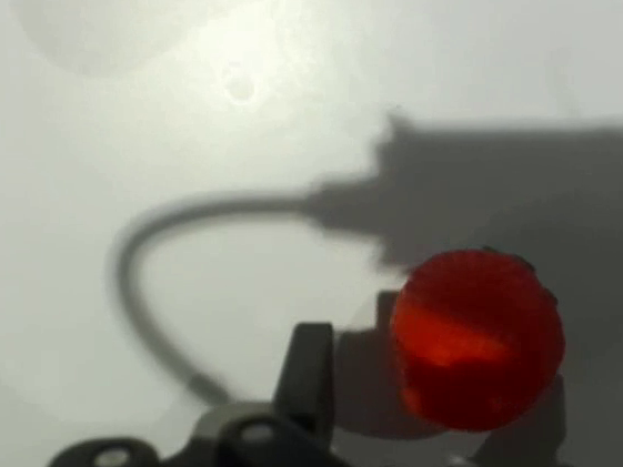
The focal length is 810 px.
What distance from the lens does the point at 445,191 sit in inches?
8.79

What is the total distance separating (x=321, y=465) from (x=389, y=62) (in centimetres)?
13.8

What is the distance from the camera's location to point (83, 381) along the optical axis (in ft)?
0.804

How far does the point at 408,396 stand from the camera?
19.8cm

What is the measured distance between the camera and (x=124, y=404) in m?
0.245

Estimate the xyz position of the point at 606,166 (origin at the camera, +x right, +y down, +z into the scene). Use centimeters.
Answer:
(8.1, -1.8, 21.7)

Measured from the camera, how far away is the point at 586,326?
22.4cm

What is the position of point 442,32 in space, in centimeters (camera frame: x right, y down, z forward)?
(3.5, -5.4, 21.7)

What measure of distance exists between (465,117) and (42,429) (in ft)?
0.502

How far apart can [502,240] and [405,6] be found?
0.069 meters

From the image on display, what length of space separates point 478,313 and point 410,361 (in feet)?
0.066

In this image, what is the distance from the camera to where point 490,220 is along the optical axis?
223 mm

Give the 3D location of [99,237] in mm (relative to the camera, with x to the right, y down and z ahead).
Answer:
(-59, 1, 238)

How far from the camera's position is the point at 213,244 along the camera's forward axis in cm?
23.4

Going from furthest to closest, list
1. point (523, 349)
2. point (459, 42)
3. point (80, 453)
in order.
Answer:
point (459, 42) > point (523, 349) > point (80, 453)

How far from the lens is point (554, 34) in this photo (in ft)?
0.700

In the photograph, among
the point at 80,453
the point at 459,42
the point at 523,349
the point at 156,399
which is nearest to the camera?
the point at 80,453

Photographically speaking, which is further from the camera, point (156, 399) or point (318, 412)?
point (156, 399)

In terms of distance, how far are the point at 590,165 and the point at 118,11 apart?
0.442 ft

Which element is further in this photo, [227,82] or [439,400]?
[227,82]

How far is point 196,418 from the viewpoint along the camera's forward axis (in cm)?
24.1

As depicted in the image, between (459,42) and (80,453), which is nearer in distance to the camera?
(80,453)

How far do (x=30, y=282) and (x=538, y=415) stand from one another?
15.0 cm
